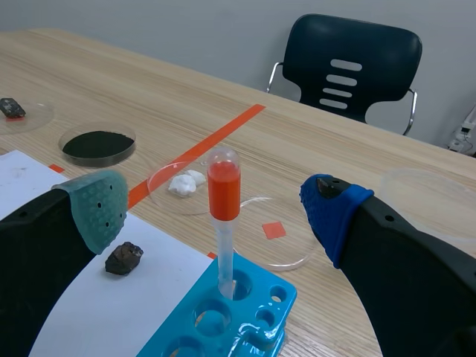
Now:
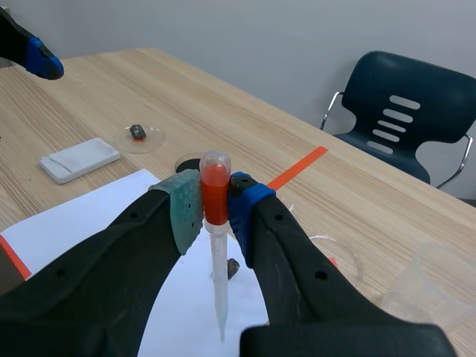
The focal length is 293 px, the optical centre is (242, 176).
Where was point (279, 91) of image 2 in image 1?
[216, 72]
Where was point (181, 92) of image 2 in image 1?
[84, 66]
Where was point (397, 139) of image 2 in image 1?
[345, 105]
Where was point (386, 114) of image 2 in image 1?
[329, 80]
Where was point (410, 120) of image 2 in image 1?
[355, 83]
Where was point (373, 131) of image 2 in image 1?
[320, 100]
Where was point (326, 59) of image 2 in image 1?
[259, 30]
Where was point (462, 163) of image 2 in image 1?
[411, 119]
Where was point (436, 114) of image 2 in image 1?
[378, 72]
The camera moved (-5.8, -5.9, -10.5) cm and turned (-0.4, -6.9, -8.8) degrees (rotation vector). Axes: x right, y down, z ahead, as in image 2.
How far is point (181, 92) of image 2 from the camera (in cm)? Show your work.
Same point in image 1: (84, 66)
Lens distortion: small
With the camera's turn undone = (84, 66) rotated by (0.4, 6.9, 8.8) degrees = (144, 50)
Parallax in y = 50 − 92 = -42 px
Pixels from centre = 50 − 176 = -126 px
Depth = (focal length × move down − pixels from centre × move ahead) / parallax = (293 × (-5.9) − (-126) × (-10.5)) / (-42) = (-1728.7 − 1323) / (-42) = -3051.7 / (-42) = 72.7 cm
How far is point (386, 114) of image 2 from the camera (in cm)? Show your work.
Same point in image 1: (329, 80)
Lens distortion: small
With the camera's turn undone = (329, 80) rotated by (0.4, 6.9, 8.8) degrees = (384, 91)
Parallax in y = 91 − 114 = -23 px
Pixels from centre = 91 − 176 = -85 px
Depth = (focal length × move down − pixels from centre × move ahead) / parallax = (293 × (-5.9) − (-85) × (-10.5)) / (-23) = (-1728.7 − 892.5) / (-23) = -2621.2 / (-23) = 114.0 cm
